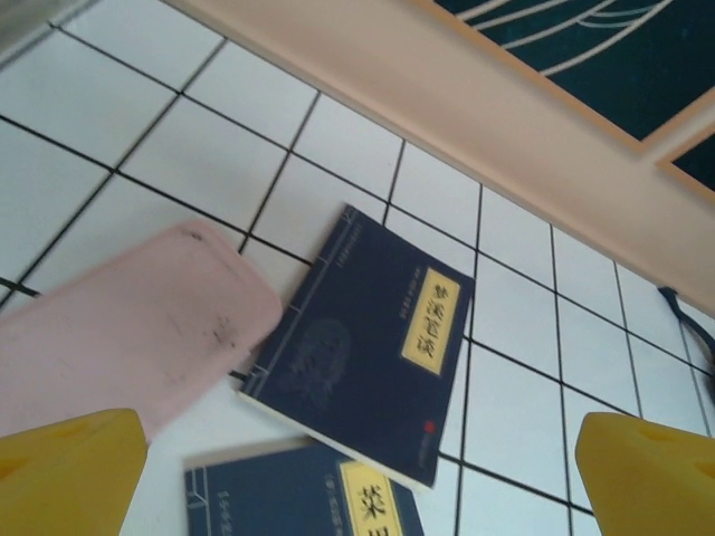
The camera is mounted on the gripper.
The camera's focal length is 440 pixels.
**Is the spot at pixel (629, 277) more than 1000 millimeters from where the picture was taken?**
No

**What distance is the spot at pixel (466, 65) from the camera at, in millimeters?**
427 millimeters

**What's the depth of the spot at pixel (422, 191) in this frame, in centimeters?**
43.5 centimeters

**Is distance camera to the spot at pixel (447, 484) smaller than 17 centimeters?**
No

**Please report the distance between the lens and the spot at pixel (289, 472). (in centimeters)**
24.8 centimeters

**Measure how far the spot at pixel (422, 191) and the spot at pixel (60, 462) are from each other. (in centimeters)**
39.7 centimeters

